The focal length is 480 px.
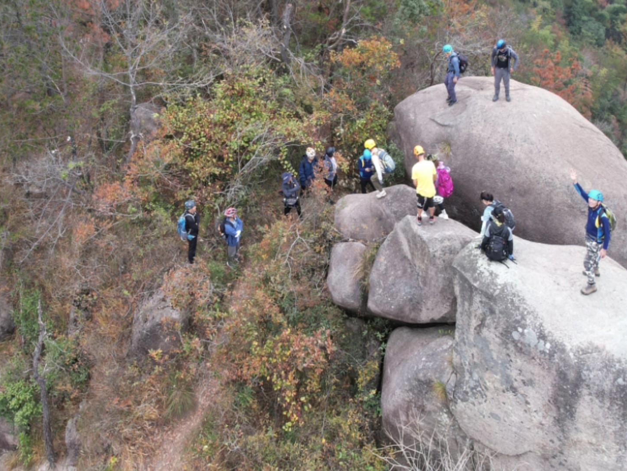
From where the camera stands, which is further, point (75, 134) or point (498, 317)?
point (75, 134)

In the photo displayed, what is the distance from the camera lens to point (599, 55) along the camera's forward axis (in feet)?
104

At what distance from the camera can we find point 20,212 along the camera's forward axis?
703 inches

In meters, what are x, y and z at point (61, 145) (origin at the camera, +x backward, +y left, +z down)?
(-17.67, 9.10, -3.26)

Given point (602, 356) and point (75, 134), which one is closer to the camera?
point (602, 356)

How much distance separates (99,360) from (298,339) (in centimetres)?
723

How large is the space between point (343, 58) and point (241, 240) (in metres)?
6.70

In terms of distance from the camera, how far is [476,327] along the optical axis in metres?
9.05

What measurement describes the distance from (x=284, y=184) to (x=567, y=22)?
115 feet

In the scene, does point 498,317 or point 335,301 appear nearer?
point 498,317

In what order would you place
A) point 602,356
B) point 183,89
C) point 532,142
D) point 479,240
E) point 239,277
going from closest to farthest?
point 602,356 → point 479,240 → point 532,142 → point 239,277 → point 183,89

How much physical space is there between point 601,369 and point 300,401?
6516 mm

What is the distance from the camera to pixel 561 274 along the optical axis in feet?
28.2

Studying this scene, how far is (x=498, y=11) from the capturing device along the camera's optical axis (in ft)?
77.7

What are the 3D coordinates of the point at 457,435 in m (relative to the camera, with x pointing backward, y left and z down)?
(-9.87, -2.98, 4.12)

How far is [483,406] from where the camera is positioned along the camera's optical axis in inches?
361

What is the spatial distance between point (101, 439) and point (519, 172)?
13.4 m

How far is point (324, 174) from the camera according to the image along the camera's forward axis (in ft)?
44.1

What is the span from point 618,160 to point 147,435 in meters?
14.2

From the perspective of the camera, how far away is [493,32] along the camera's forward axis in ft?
68.5

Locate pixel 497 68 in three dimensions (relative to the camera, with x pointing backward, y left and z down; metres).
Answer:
(-12.28, -4.72, -4.28)

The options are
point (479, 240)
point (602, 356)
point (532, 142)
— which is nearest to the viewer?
point (602, 356)

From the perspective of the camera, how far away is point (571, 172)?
432 inches
